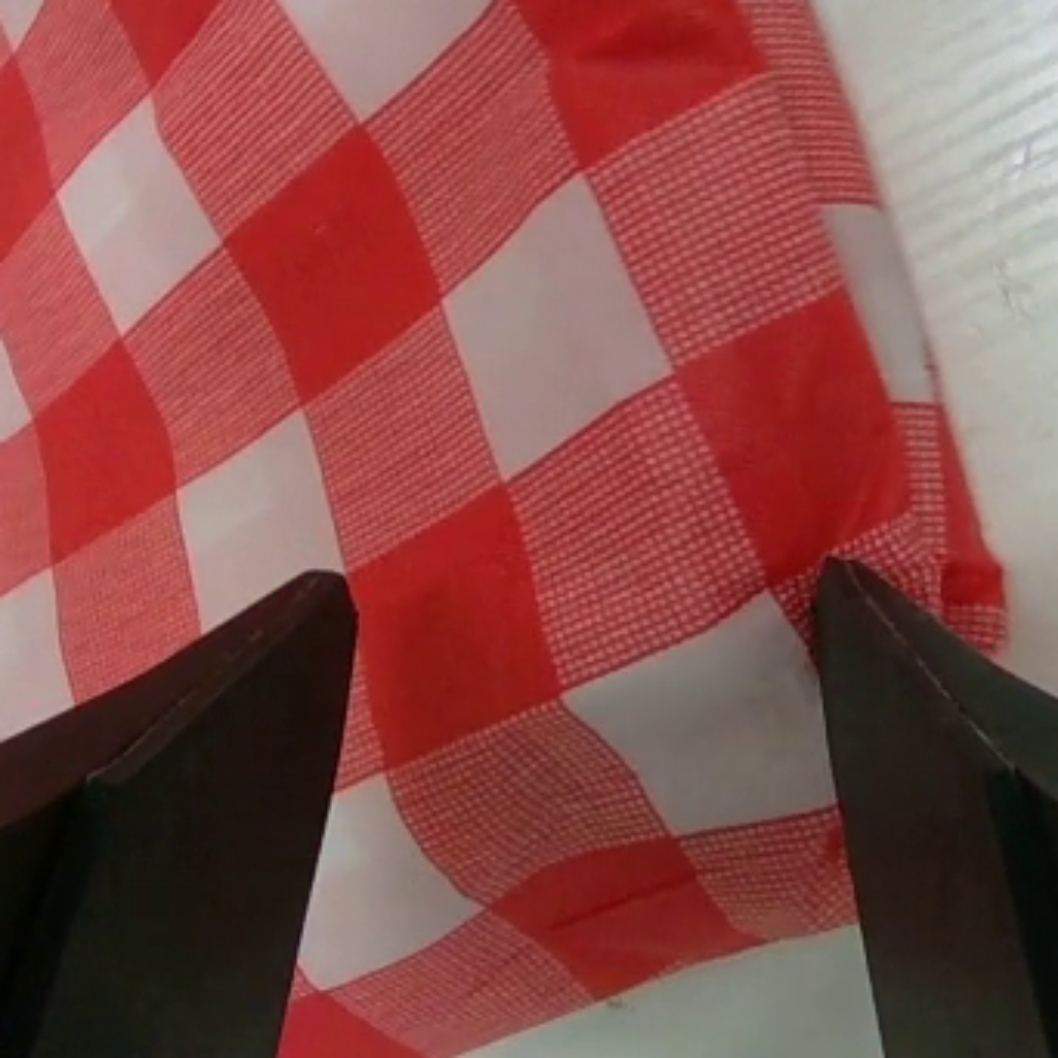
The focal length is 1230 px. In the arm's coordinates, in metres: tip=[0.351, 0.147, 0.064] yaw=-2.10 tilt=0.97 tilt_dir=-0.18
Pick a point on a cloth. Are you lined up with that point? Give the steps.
Cloth: at (236, 134)
Spot straight below the gripper: (582, 593)
Gap right in the picture ≈ -0.062 m
Gap up in the picture ≈ 0.066 m
Picture right, in the arm's axes = (cos(yaw), sin(yaw)) = (cos(-2.10), sin(-2.10)) = (-0.505, -0.863)
Picture up, in the arm's axes = (-sin(yaw), cos(yaw)) = (0.863, -0.505)
Move = gap right × picture right + gap up × picture up = -0.062 × (-0.505, -0.863) + 0.066 × (0.863, -0.505) = (0.088, 0.020) m
Target = tip + move = (0.351, 0.147) + (0.088, 0.020) = (0.439, 0.167) m
Length of the move = √(0.088² + 0.020²) = 0.090 m
Lined up (within 0.02 m)? 0.090 ≥ 0.02, so no
